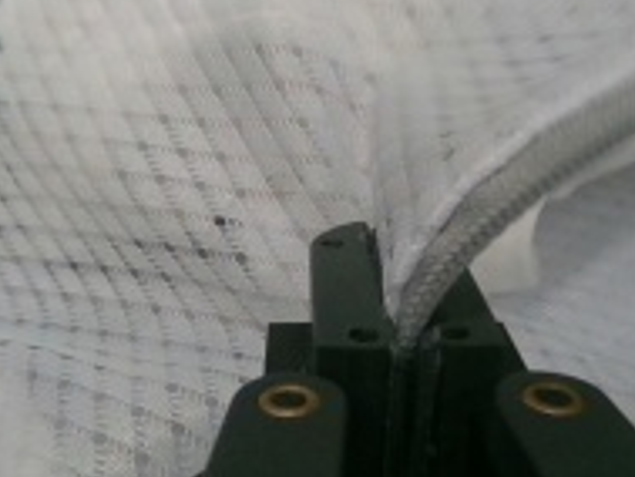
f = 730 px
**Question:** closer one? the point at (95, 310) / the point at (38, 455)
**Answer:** The point at (38, 455).

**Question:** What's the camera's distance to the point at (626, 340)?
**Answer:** 6.4 inches.

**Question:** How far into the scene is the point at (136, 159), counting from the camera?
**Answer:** 6.4 inches.

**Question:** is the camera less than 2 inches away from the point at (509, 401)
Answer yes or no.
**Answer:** No.

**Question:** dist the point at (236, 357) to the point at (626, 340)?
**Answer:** 3.4 inches.

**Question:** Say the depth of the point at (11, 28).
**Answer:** 6.4 inches.

